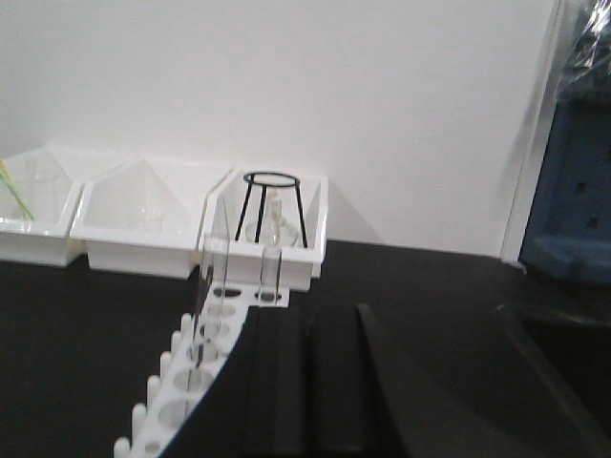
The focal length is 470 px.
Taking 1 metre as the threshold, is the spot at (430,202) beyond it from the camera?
nope
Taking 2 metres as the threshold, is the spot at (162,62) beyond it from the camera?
nope
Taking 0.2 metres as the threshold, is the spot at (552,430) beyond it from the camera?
yep
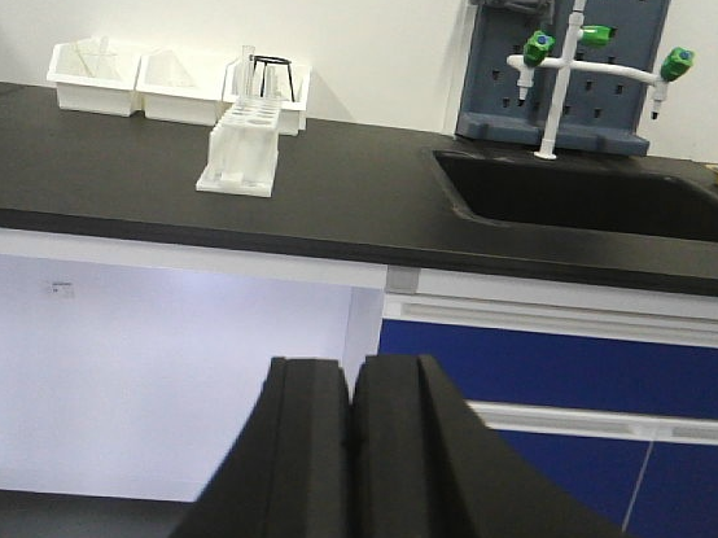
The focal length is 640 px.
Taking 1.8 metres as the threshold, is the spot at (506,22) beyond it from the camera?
nope
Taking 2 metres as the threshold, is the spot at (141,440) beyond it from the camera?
nope
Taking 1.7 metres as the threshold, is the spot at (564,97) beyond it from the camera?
nope
